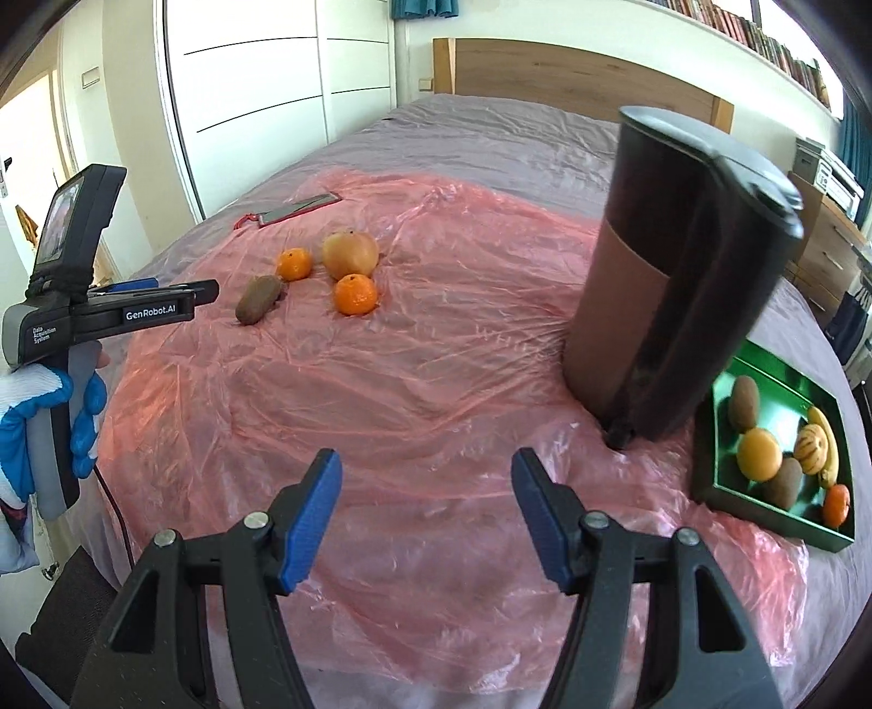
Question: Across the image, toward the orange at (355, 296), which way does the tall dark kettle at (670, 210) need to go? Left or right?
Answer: left

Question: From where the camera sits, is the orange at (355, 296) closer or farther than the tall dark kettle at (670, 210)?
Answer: farther

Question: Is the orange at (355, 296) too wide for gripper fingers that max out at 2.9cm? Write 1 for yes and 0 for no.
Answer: 1

